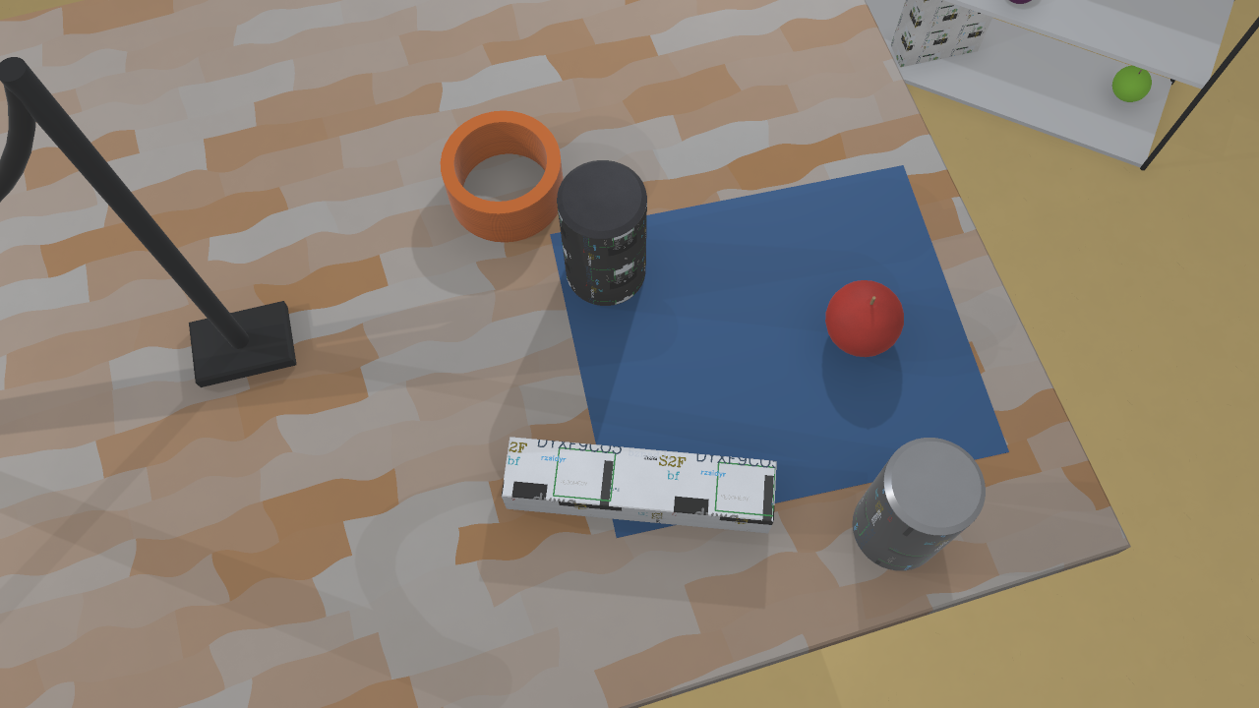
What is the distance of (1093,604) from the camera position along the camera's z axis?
1.730 metres

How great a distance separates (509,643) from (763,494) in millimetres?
214

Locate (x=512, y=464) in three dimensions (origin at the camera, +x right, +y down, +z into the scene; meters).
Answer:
(-0.086, 0.081, 0.807)

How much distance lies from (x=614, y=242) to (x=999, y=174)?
1.442m

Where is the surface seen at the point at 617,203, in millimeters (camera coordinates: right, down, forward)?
(-9, -109, 795)

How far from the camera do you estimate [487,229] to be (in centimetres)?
90.4

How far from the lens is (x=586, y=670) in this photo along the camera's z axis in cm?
78.8

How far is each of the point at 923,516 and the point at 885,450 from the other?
14.7 cm

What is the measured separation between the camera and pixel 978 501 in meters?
0.709

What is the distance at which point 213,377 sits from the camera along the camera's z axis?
0.861 meters

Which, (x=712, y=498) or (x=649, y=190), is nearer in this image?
(x=712, y=498)

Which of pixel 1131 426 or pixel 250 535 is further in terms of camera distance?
pixel 1131 426

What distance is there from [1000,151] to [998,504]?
1378mm

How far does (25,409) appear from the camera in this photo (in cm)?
86.6

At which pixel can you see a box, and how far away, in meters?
(639,485), 0.800 meters

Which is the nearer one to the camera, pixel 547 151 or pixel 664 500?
pixel 664 500

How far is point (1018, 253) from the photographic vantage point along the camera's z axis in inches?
77.54

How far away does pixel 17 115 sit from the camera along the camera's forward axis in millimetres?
575
